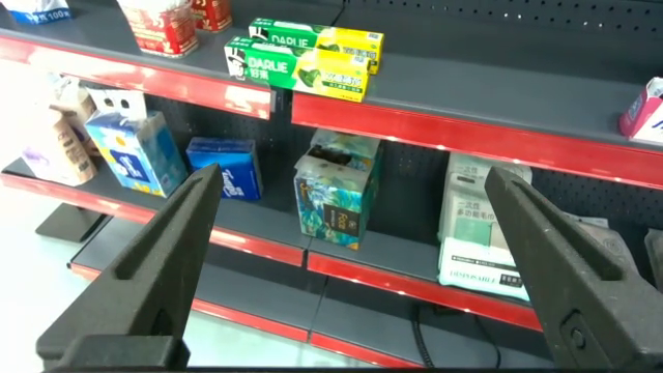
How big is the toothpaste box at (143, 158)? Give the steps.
Actual span ≈ 19.0 cm
Opposite edges: (121, 114), (162, 196)
Span in pixels = sqrt((162 - 121)^2 + (196 - 114)^2) = 92 px
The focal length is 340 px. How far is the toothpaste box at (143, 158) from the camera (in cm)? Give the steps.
Depth = focal length * actual span / span in pixels = 340 * 19.0 / 92 = 70.2 cm
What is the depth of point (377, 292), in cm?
100.6
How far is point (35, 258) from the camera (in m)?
1.203
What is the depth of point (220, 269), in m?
1.035
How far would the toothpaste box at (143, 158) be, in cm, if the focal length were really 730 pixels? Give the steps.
Depth = focal length * actual span / span in pixels = 730 * 19.0 / 92 = 150.8 cm
